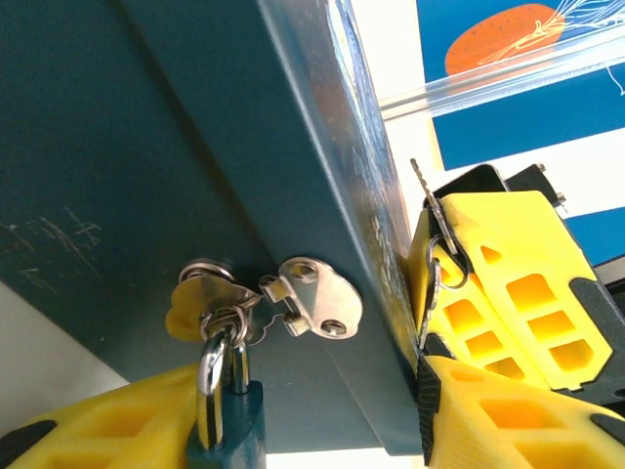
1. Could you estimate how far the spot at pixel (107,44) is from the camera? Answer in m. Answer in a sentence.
The distance from the camera to the spot at pixel (107,44) is 0.056 m.
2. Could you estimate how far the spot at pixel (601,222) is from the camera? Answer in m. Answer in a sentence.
The distance from the camera to the spot at pixel (601,222) is 0.524 m.
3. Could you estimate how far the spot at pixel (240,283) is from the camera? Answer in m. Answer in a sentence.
The distance from the camera to the spot at pixel (240,283) is 0.088 m.
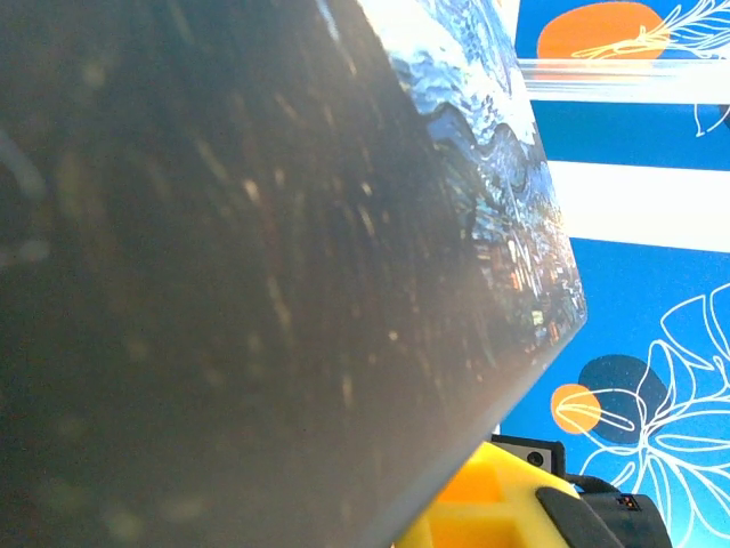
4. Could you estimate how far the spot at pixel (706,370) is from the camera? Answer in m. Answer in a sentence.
The distance from the camera to the spot at pixel (706,370) is 0.554 m.
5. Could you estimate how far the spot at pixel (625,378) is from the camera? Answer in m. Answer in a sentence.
The distance from the camera to the spot at pixel (625,378) is 0.572 m.
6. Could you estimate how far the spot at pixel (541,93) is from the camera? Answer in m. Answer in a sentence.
The distance from the camera to the spot at pixel (541,93) is 0.670 m.
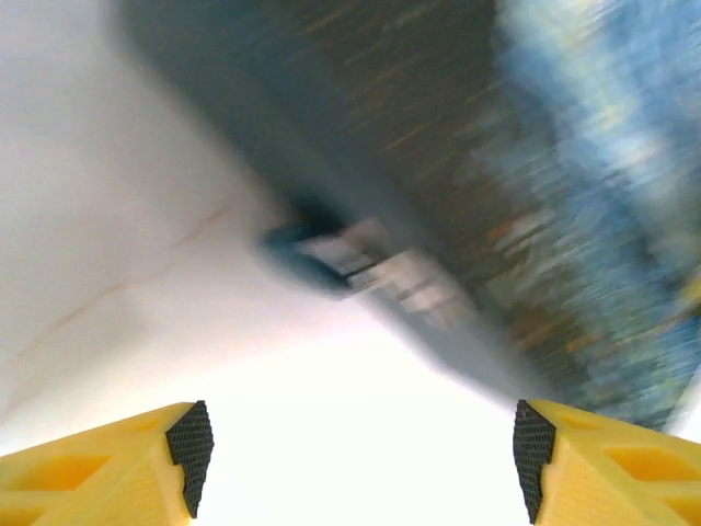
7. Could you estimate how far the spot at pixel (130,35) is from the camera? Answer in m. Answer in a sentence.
The distance from the camera to the spot at pixel (130,35) is 0.104 m.
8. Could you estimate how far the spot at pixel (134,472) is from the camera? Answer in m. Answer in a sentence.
The distance from the camera to the spot at pixel (134,472) is 0.065 m.
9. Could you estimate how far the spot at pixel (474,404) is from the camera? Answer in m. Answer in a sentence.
The distance from the camera to the spot at pixel (474,404) is 0.179 m.
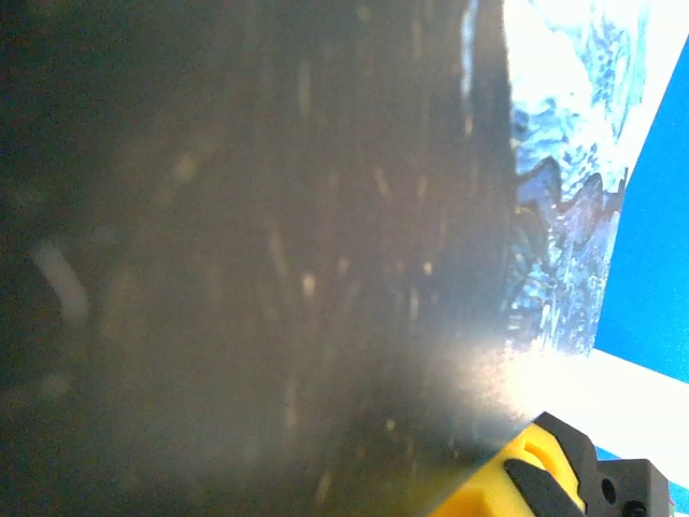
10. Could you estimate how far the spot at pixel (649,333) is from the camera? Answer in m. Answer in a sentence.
The distance from the camera to the spot at pixel (649,333) is 0.505 m.
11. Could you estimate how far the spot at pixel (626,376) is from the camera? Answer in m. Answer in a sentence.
The distance from the camera to the spot at pixel (626,376) is 0.526 m.
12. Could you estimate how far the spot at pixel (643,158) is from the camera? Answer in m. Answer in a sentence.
The distance from the camera to the spot at pixel (643,158) is 0.481 m.
